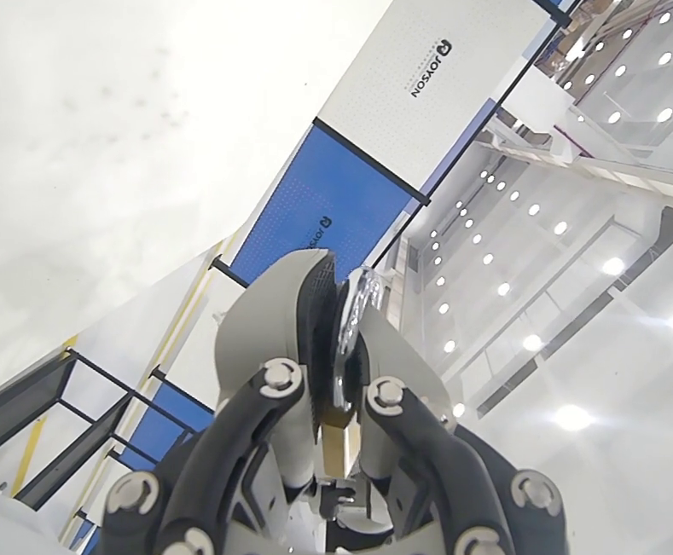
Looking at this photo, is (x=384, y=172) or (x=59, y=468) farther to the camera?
(x=384, y=172)

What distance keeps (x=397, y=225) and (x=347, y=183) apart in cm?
51.3

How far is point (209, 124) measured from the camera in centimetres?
32.8

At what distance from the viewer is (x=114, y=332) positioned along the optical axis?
9.380ft

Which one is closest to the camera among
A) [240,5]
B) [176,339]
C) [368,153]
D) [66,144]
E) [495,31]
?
[66,144]

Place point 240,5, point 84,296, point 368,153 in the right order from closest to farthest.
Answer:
point 240,5
point 84,296
point 368,153

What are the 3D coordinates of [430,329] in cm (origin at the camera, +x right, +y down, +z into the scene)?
(244.3, 135.2, 1054.8)

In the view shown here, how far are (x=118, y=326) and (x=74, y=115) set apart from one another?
3045 millimetres

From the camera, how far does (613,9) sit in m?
10.250

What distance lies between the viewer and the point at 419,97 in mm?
2863

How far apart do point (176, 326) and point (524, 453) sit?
6.769 meters

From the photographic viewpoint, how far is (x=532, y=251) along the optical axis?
9636mm

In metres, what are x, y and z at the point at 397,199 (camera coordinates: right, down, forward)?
(0.470, -0.604, 3.180)

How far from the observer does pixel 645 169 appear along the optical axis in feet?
25.187

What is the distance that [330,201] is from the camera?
10.813 ft

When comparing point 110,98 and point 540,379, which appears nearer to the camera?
point 110,98

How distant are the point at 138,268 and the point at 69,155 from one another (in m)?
0.231

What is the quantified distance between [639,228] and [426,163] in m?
7.459

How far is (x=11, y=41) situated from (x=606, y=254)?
10.056 m

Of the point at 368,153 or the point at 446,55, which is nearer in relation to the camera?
the point at 446,55

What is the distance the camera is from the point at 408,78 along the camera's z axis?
2834 millimetres

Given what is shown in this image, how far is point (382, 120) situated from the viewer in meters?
2.977

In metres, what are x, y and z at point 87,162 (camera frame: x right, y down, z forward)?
(-0.136, -0.063, 0.224)
